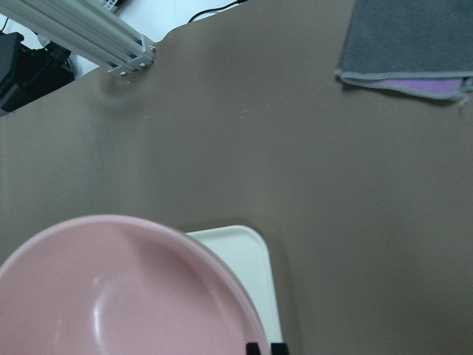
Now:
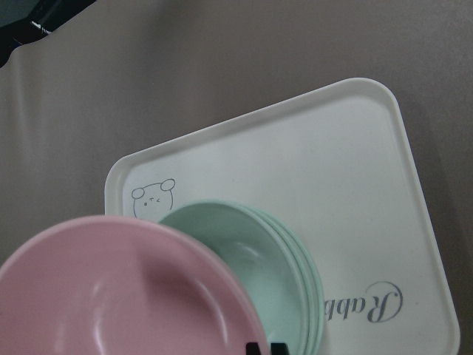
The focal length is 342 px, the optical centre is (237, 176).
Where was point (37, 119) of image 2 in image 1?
[1, 193]
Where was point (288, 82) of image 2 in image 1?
[198, 210]
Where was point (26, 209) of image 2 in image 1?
out of view
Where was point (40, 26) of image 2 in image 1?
[0, 106]
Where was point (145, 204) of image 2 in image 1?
hidden
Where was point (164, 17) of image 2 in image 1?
[107, 126]
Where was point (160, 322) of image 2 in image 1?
out of view
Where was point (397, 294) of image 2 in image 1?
out of view
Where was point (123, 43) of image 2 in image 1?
[73, 141]
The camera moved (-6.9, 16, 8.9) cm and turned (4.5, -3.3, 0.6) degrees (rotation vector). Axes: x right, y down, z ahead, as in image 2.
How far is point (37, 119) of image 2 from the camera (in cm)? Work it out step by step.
Match in image 1: (1, 193)
Lens distortion: small
Corrected for the turn = (1, 193) rotated by (-4.5, 3.3, -0.6) degrees = (28, 221)
Shift in y = 221 - 119 = 102 px
Pixels from centre = 221 - 176 = 45 px
Depth = (focal length * move down - pixels from centre * move ahead) / shift = (342 * 16 - 45 * 8.9) / 102 = (5472 - 400.5) / 102 = 5071.5 / 102 = 49.7 cm
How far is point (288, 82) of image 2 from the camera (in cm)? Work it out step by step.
Match in image 1: (198, 210)
Lens distortion: small
Corrected for the turn = (198, 210) rotated by (-4.5, 3.3, -0.6) degrees = (218, 237)
Shift in y = 237 - 82 = 155 px
Pixels from centre = 237 - 176 = 61 px
Depth = (focal length * move down - pixels from centre * move ahead) / shift = (342 * 16 - 61 * 8.9) / 155 = (5472 - 542.9) / 155 = 4929.1 / 155 = 31.8 cm
